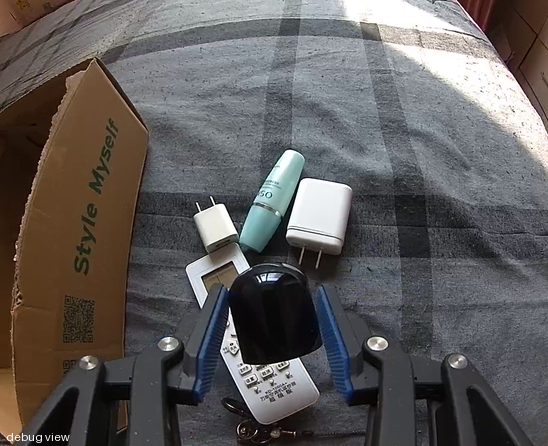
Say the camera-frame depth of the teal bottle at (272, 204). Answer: 21.0 cm.
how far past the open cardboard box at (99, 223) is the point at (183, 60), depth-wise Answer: 13.9 cm.
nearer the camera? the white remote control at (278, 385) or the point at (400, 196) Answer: The white remote control at (278, 385).
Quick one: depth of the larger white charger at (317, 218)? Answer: 19.9 cm.
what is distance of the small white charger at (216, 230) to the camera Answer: 20.5 cm.
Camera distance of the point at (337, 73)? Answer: 27.9 cm.
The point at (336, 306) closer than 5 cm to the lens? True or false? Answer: False.
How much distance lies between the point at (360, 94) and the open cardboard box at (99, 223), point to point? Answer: 27.7 cm.
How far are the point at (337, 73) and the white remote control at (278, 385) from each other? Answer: 30.9 cm.
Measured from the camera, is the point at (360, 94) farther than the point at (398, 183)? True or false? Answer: True.
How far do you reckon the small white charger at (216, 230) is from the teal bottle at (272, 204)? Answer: 4.6 cm.
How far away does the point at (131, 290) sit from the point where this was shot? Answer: 21.0 cm.
